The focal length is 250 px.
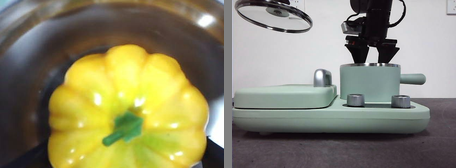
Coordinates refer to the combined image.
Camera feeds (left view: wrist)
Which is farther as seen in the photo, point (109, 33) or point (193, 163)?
point (109, 33)

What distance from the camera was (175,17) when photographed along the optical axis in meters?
0.111

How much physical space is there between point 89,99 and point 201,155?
4.9cm

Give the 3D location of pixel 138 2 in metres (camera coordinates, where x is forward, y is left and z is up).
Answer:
(0.110, -0.012, 0.036)

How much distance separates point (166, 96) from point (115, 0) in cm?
4.8

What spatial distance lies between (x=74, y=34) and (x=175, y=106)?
2.38 inches

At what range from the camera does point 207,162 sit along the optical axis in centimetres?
10.6

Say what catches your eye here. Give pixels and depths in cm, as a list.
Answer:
- yellow pumpkin (122,121): 9.4 cm

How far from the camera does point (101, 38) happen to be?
12.7 centimetres

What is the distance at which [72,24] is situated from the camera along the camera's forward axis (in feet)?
0.382

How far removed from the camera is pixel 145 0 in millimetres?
108

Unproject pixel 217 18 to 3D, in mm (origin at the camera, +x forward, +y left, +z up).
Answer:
(100, -44, 27)

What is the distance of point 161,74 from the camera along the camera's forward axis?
9.7 centimetres

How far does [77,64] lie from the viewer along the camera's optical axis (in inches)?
4.02

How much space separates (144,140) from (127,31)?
0.057 m

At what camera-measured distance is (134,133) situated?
0.303 ft

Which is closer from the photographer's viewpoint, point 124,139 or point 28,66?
point 124,139

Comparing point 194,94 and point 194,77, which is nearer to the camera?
point 194,94
